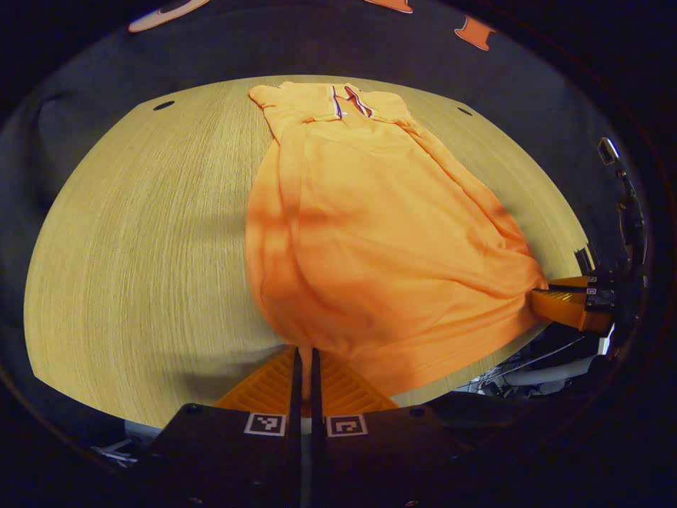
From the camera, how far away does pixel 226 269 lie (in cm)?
15.9

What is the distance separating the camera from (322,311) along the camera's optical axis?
15.0 cm

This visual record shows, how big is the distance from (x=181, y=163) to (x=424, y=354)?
1.104 ft

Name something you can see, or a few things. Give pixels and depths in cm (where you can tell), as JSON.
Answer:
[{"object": "dark booth wall", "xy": [278, 46]}, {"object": "orange shirt", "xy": [378, 239], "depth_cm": 18.4}, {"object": "wooden bench", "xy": [135, 246], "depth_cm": 15.1}]

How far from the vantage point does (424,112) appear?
376 millimetres

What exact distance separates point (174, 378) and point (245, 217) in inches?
6.38

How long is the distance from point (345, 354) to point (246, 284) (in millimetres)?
91

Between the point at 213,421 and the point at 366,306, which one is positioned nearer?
the point at 213,421

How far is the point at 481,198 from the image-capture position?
0.23 meters

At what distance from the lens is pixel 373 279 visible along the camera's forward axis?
165mm

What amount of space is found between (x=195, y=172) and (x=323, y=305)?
0.699 feet

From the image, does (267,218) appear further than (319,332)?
Yes

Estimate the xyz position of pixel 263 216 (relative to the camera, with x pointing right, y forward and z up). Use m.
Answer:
(-0.063, 0.184, 0.036)

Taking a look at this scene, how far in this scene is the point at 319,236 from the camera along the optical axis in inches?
6.92

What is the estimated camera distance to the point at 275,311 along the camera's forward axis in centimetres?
14.8

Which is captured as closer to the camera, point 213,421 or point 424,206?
point 213,421

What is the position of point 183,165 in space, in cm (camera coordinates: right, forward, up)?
(-17.9, 20.8, 12.4)

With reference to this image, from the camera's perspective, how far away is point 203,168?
0.21 m
